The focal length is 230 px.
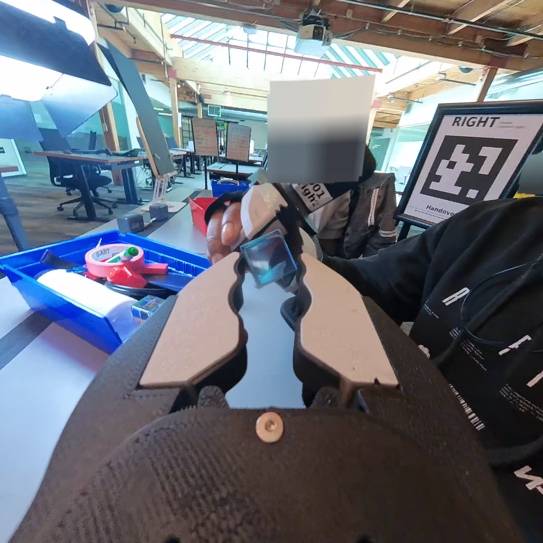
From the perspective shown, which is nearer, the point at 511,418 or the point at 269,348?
the point at 511,418

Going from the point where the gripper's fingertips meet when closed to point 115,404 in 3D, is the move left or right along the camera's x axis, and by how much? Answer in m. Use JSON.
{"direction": "left", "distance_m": 0.039}

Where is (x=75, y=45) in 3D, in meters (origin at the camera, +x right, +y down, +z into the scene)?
(-0.292, -0.337, 0.339)

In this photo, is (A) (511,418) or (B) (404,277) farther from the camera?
(B) (404,277)

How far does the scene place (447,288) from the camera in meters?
0.325

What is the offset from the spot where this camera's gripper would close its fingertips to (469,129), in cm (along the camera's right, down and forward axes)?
(48.8, -34.1, 41.8)

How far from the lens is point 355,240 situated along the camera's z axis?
1112mm

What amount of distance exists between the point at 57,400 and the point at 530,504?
1.656ft

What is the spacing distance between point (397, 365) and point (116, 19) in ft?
22.641

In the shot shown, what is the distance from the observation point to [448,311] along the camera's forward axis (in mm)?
314

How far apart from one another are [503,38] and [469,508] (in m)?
6.839

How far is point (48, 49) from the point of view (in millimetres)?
312

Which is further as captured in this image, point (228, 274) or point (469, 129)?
point (469, 129)

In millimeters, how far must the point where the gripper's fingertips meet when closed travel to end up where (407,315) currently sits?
374

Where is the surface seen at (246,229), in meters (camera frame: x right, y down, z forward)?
(-0.015, -0.025, 0.135)

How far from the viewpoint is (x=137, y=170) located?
4.945 meters

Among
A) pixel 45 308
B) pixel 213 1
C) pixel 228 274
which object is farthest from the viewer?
pixel 213 1

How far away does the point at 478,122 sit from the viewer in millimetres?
547

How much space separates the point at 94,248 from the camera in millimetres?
459

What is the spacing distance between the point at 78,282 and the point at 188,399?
443 mm

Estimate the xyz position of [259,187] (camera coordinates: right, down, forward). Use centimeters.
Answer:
(-0.9, -5.9, 16.0)

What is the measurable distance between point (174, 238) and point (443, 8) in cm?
584.1

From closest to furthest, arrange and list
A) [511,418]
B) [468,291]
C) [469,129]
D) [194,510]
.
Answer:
[194,510], [511,418], [468,291], [469,129]

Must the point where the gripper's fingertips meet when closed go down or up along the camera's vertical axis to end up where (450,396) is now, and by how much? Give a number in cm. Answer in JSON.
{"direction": "down", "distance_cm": 4.2}

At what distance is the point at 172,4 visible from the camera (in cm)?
364.5

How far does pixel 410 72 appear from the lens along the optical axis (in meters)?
4.925
